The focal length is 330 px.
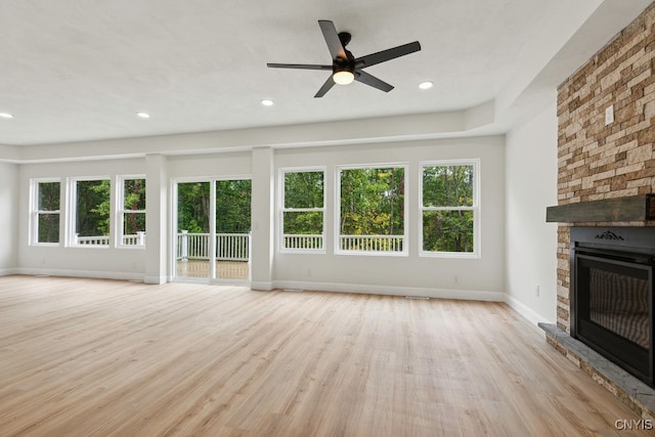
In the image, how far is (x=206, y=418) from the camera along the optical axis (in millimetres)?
1997

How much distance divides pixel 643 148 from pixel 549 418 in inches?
72.0

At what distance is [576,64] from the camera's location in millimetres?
2814

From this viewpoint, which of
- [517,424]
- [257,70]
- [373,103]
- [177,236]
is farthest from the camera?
[177,236]

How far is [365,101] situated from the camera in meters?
4.50

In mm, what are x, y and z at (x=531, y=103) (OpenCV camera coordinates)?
(2289, -1285, 3697)

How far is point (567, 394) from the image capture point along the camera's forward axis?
2.29 metres

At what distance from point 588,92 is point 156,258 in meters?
6.94

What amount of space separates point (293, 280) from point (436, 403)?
3.98 meters

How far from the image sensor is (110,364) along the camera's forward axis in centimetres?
275

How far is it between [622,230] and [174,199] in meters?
6.80

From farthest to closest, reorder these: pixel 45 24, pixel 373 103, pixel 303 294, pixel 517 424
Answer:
pixel 303 294 > pixel 373 103 > pixel 45 24 > pixel 517 424

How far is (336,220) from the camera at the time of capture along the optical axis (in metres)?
5.80

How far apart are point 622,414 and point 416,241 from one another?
3.50 m

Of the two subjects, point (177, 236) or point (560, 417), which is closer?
point (560, 417)

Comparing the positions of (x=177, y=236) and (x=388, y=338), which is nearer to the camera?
(x=388, y=338)

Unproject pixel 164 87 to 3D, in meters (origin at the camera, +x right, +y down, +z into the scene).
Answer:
(-1.98, -1.59, 4.00)

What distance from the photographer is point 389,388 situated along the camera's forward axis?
7.76 ft

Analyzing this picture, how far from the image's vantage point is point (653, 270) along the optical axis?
6.82ft

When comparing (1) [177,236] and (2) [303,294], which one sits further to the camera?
(1) [177,236]

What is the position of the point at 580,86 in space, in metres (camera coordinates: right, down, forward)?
(2.22, -1.16, 2.89)

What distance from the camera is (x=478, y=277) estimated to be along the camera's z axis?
5.15 m

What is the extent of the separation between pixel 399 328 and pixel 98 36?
160 inches
